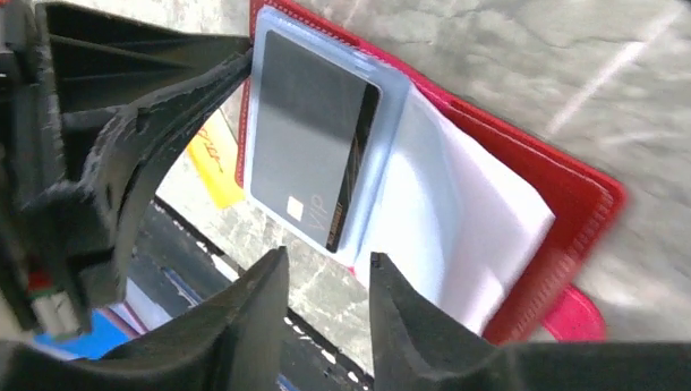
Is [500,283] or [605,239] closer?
[605,239]

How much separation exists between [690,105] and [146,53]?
6.98 inches

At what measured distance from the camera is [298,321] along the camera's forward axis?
291 millimetres

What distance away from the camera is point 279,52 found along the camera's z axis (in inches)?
7.48

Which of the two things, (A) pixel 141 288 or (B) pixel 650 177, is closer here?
(B) pixel 650 177

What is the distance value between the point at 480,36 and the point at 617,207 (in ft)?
0.208

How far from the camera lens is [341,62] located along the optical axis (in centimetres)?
17.5

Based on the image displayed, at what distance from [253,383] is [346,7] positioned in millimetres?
135

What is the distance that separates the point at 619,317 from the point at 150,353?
14.2 cm

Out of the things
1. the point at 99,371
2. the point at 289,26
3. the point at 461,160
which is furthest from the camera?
the point at 289,26

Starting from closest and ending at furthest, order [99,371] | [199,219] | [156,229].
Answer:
[99,371], [199,219], [156,229]

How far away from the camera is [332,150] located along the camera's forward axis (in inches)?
7.71

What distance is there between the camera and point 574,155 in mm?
142

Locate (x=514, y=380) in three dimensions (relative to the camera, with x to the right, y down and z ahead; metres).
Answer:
(0.011, 0.012, 0.031)

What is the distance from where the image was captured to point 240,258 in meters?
0.310

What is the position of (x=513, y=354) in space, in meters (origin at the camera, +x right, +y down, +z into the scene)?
(0.011, 0.011, 0.033)

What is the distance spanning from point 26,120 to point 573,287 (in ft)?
0.552

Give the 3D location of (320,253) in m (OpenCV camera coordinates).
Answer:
(-0.013, 0.029, 0.248)

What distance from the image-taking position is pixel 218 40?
203 mm

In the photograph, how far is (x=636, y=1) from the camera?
0.118 meters

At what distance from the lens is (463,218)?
17.2cm

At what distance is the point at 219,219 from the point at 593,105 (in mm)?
230

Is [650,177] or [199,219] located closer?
[650,177]
